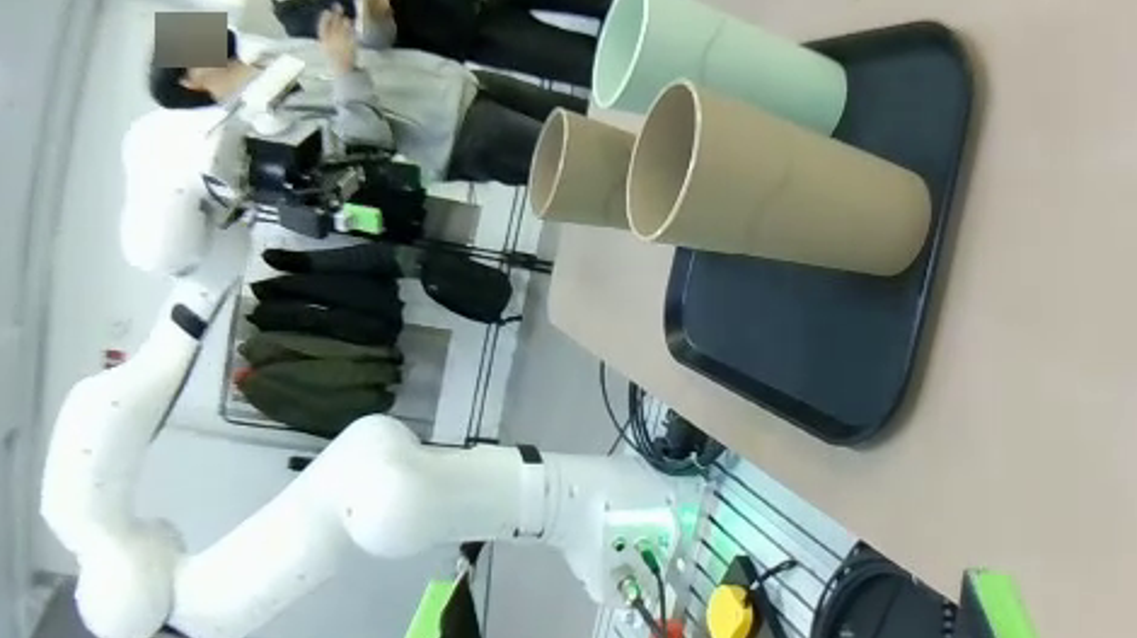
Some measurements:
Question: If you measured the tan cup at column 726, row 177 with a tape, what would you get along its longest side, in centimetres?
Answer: 17.2

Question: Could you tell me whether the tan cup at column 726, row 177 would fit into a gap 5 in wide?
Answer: yes

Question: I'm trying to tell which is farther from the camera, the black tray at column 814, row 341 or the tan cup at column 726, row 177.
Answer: black tray

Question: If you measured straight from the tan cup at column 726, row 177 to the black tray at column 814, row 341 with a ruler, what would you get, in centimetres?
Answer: 19.1

